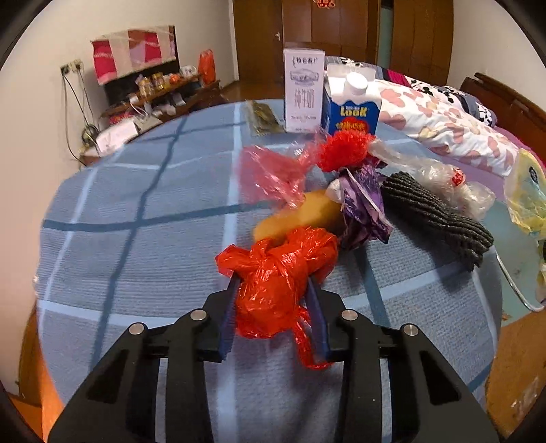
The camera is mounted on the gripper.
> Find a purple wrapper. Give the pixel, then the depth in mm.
x=362, y=204, 130 mm
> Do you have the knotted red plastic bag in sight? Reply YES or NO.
YES
